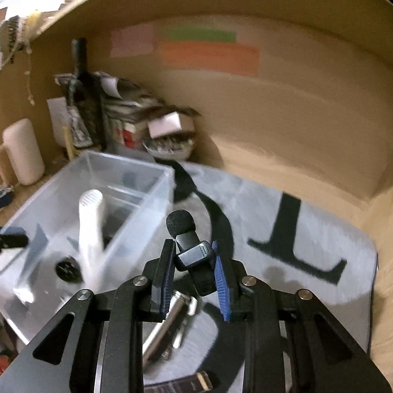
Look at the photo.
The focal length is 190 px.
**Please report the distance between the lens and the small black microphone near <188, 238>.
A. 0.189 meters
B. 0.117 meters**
B

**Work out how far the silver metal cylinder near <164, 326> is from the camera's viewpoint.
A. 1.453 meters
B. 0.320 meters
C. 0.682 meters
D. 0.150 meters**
D

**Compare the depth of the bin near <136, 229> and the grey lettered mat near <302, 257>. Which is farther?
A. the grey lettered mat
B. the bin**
A

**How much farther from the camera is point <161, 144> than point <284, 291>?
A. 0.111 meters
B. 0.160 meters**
B

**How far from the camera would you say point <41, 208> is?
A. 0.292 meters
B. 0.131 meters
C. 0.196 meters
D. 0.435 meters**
C

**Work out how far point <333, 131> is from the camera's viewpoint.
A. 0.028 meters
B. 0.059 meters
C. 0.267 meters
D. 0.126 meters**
C

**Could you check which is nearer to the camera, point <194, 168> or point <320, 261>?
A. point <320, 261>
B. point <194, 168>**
A

